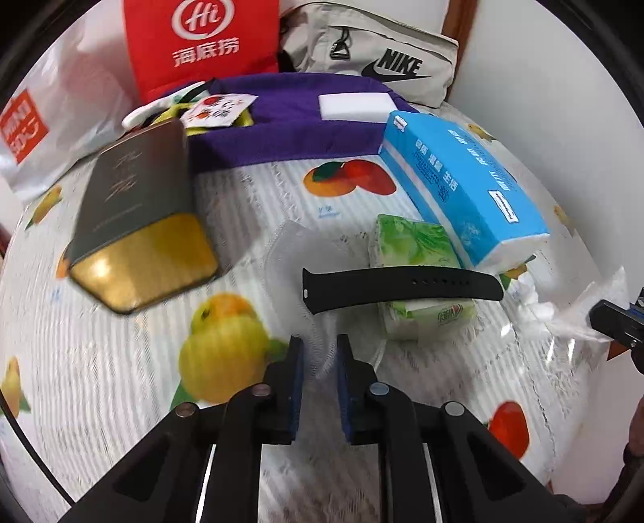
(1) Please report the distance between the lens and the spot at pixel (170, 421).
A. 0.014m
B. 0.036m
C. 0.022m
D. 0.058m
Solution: D.
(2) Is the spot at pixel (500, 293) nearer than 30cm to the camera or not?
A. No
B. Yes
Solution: B.
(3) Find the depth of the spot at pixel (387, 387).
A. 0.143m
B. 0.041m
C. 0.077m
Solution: C.
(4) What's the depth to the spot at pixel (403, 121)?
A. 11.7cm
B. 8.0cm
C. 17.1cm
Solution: C.
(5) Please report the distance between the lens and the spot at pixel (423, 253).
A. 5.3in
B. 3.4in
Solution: A.
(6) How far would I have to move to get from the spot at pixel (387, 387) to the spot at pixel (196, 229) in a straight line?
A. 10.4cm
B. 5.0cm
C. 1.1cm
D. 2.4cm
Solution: A.
